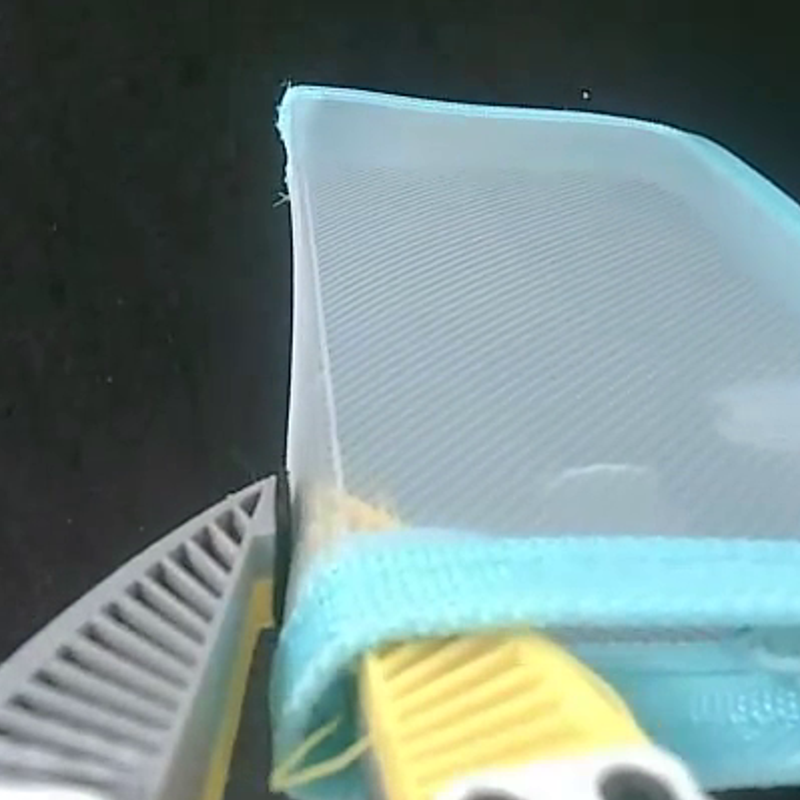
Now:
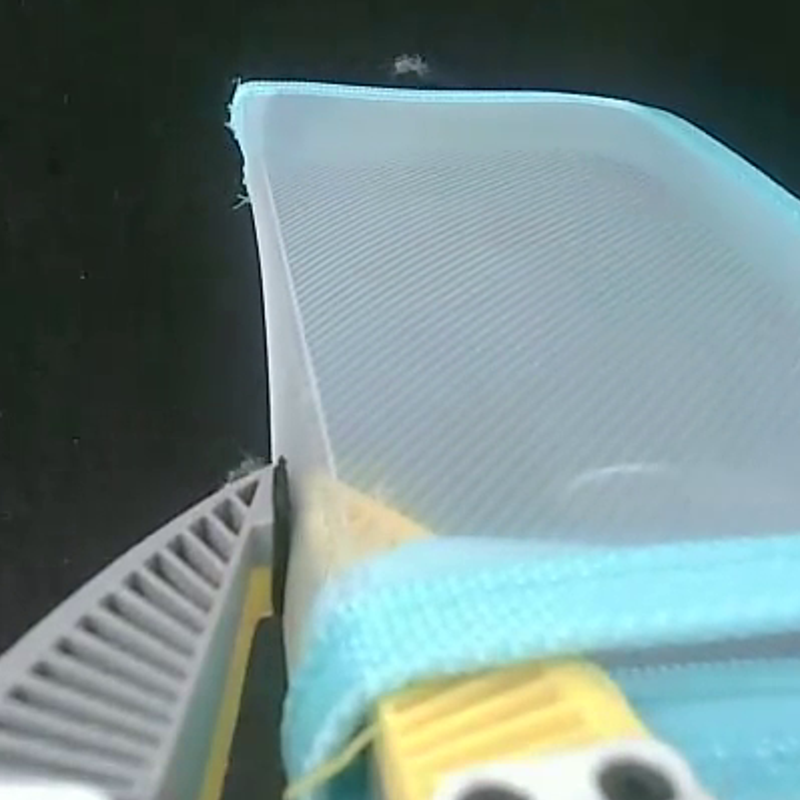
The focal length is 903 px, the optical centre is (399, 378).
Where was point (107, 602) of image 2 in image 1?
on the gripper
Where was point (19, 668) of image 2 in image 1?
on the gripper
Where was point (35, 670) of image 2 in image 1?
on the gripper
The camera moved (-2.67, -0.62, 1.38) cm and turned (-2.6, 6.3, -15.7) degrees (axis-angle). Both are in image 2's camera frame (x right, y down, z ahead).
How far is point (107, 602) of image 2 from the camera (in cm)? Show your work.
Match in image 1: it moves with the camera, so can't triangulate
Depth ≈ 10.1 cm
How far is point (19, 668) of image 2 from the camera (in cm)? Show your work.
Match in image 1: it moves with the camera, so can't triangulate
Depth ≈ 8.8 cm
